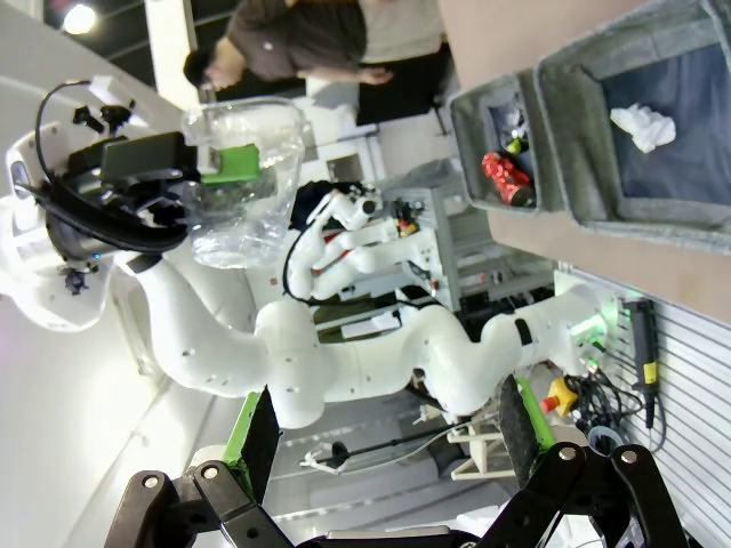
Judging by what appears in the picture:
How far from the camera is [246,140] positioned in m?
0.260

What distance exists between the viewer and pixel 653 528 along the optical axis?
6.3 centimetres

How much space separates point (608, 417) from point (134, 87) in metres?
3.953

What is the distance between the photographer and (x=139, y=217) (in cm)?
28.2

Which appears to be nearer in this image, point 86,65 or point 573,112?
point 573,112

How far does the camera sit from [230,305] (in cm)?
467.7

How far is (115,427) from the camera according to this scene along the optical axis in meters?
1.839

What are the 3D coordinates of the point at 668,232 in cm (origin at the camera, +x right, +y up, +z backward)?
(29.8, 5.0, -32.6)

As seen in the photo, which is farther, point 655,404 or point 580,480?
point 655,404

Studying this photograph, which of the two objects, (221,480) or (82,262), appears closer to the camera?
(221,480)

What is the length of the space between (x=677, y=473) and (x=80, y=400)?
7.316ft

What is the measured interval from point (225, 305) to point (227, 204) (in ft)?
14.600

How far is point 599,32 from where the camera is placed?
31.2 centimetres

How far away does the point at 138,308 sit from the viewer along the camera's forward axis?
93.66 inches

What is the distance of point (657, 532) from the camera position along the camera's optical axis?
6.1cm

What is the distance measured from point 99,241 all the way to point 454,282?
177.4 centimetres

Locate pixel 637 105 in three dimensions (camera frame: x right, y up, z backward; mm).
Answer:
(306, 198, -361)

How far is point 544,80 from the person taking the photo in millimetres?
439

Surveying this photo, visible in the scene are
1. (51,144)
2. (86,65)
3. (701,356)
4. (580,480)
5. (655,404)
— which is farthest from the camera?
(86,65)

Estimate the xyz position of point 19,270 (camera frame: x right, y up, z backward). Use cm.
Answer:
(-29.9, 1.2, -27.6)

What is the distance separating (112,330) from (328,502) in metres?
2.943

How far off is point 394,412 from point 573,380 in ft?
13.589

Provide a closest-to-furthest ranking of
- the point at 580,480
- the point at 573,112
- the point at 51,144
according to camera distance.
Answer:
the point at 580,480
the point at 51,144
the point at 573,112
